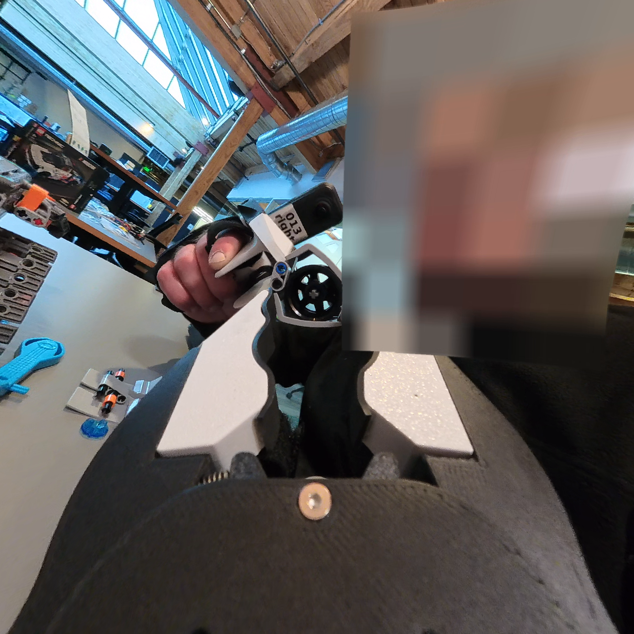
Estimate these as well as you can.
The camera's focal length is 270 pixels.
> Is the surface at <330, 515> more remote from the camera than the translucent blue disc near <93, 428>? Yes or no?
no
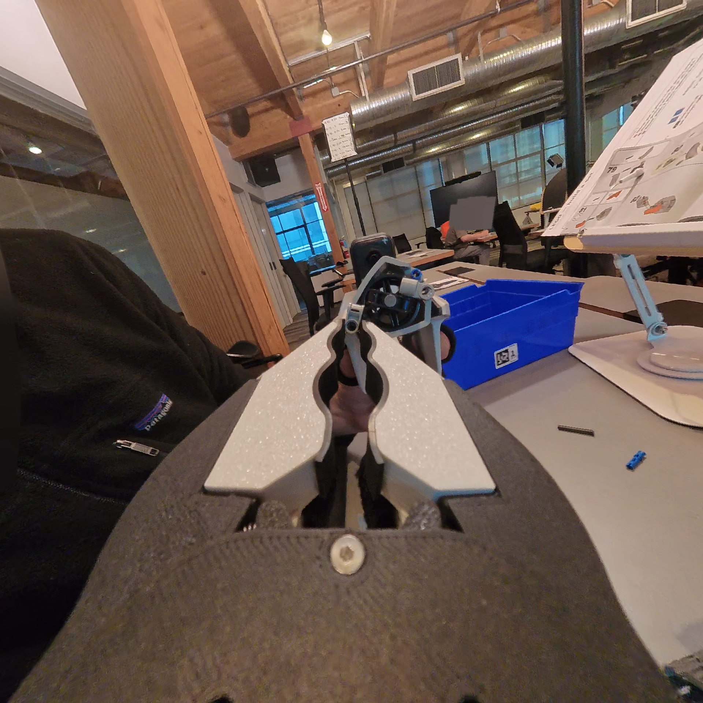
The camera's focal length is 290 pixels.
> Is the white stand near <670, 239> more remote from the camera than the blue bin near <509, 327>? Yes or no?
no
